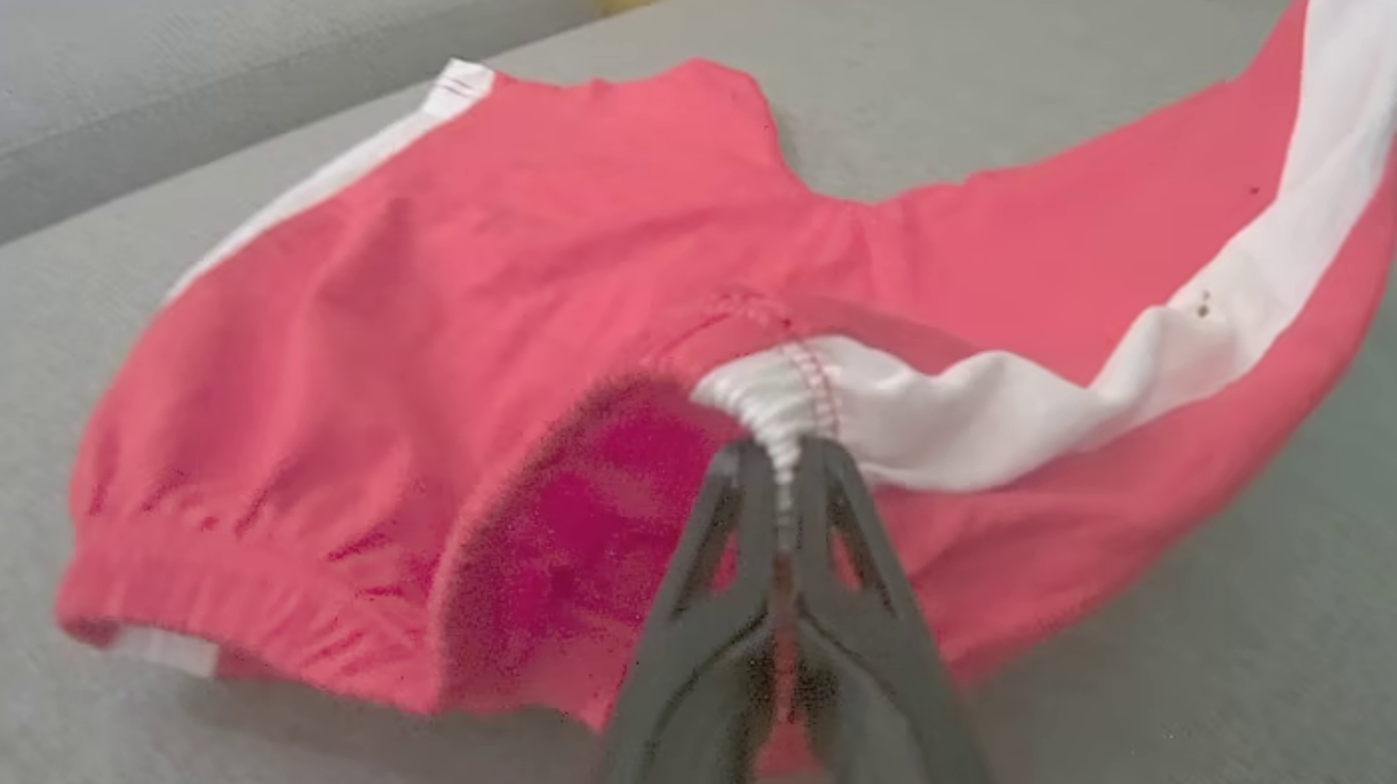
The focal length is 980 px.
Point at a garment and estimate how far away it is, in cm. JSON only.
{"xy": [436, 388], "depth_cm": 23.7}
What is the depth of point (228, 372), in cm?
21.5
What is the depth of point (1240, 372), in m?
0.185
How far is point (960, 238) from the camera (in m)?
0.292
